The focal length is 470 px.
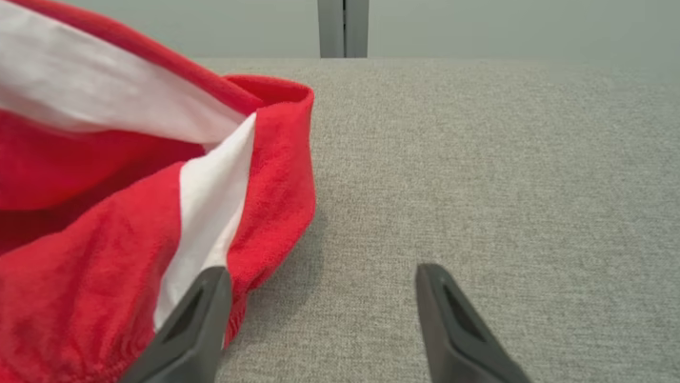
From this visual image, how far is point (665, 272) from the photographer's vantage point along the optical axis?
19.2 cm

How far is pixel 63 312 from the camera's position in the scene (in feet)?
0.410

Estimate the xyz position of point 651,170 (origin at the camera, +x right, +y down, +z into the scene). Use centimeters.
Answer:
(15.8, -1.0, 25.0)

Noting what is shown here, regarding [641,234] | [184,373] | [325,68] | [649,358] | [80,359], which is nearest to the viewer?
[184,373]

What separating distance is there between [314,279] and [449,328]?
3.93 inches

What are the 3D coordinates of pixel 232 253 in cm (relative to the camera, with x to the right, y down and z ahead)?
(-3.5, 2.0, 15.0)

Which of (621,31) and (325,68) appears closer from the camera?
(325,68)

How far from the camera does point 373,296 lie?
177 mm

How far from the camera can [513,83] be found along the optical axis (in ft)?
1.085

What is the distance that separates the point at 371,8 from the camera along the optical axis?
2.115 feet

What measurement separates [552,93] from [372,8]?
38.2cm

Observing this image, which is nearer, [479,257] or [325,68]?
[479,257]

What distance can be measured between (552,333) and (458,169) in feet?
0.325

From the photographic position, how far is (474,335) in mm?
88

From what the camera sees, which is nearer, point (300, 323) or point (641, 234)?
point (300, 323)

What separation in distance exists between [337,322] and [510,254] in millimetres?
79

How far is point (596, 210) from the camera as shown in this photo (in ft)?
0.727

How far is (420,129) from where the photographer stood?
0.275 metres

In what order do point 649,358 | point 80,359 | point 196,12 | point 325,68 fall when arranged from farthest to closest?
1. point 196,12
2. point 325,68
3. point 649,358
4. point 80,359

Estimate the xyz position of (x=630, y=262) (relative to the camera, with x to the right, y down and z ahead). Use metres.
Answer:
(0.118, 0.029, 0.196)

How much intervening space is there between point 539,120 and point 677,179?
0.076 meters

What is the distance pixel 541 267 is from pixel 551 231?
0.024 m

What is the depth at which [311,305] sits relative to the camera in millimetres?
173
